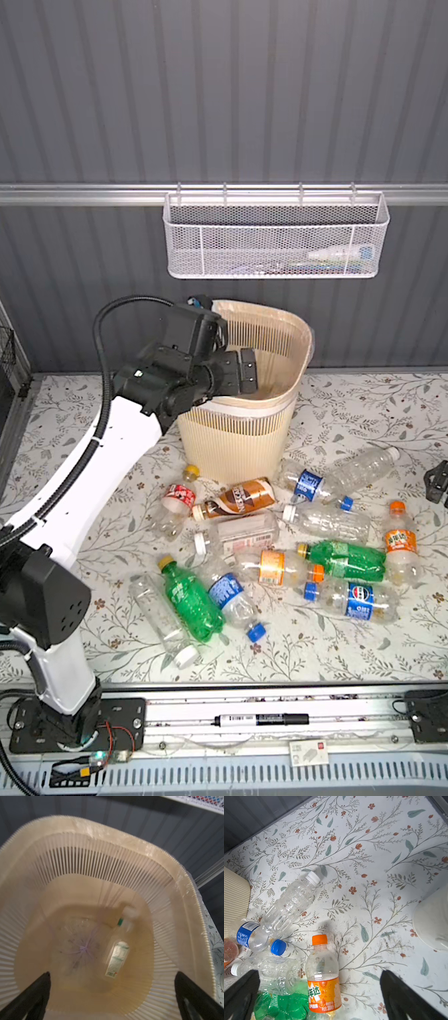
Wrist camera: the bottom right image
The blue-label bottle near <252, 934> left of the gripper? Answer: yes
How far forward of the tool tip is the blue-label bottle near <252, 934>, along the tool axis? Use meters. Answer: 0.162
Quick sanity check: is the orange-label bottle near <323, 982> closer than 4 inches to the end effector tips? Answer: no
